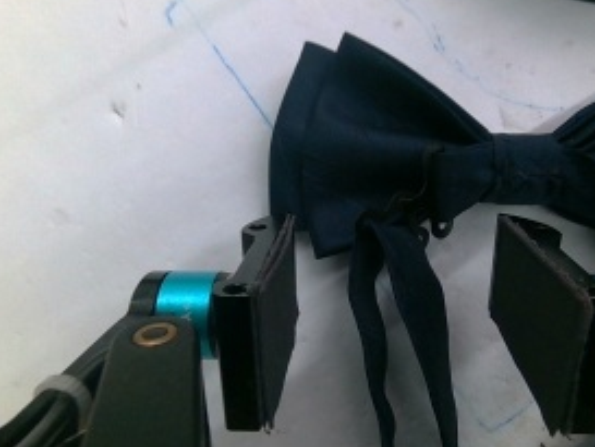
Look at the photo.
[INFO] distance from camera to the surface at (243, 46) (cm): 14.0
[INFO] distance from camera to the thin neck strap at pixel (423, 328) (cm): 9.0
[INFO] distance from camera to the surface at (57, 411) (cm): 6.5
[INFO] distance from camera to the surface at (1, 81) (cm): 14.5
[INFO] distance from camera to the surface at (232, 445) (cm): 11.5
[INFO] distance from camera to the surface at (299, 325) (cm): 12.0
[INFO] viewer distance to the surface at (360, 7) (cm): 13.8
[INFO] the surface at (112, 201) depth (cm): 13.3
